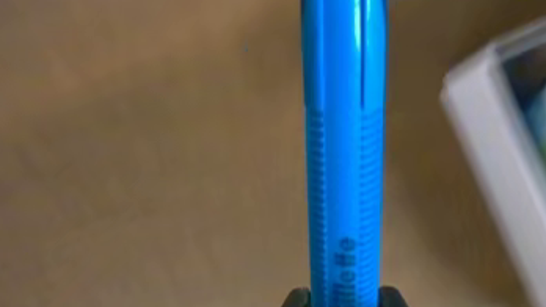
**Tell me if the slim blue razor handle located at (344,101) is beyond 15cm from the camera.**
No.

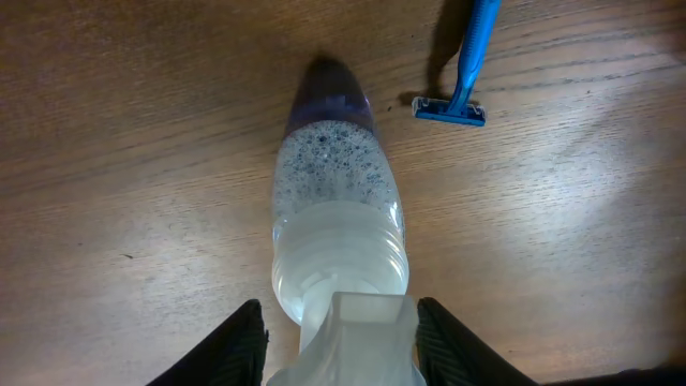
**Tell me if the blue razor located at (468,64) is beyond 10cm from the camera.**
Yes.

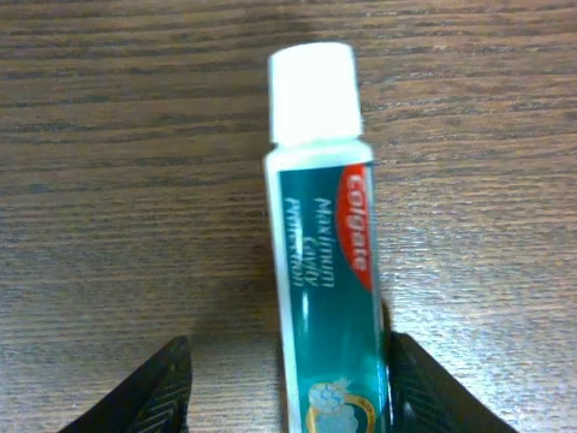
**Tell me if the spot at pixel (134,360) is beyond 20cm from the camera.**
No.

